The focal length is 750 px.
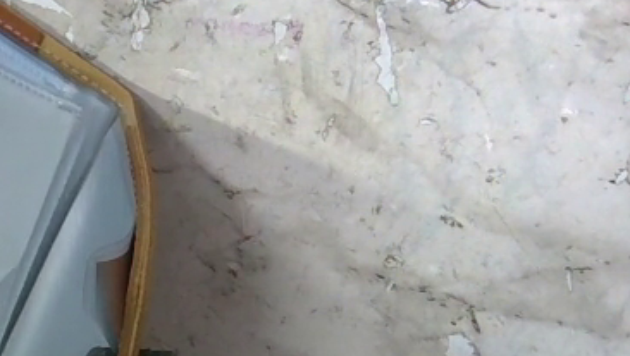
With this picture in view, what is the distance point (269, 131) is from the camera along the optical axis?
16.9 centimetres

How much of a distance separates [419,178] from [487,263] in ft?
0.074

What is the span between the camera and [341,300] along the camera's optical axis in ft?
0.554

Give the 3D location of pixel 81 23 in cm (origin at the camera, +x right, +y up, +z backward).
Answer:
(-5.6, 3.7, -17.6)

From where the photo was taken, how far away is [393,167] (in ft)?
0.538

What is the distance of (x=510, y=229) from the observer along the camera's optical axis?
16.0 centimetres

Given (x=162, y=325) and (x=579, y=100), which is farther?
(x=162, y=325)

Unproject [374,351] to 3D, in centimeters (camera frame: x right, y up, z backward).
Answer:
(1.3, -3.9, -16.9)

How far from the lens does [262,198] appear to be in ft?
0.560

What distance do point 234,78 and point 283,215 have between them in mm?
32

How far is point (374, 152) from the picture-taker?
0.165 meters

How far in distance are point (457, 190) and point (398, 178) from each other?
12 mm

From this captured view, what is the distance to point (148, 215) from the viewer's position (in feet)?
0.563

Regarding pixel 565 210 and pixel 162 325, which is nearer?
pixel 565 210

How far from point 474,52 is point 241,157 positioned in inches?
2.05

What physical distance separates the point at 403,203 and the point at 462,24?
37 mm

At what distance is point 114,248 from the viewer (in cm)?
16.8

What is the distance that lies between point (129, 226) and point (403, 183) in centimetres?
6.2

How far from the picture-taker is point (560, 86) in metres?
0.156

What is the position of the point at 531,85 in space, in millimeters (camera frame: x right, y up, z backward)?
(40, 17, -157)
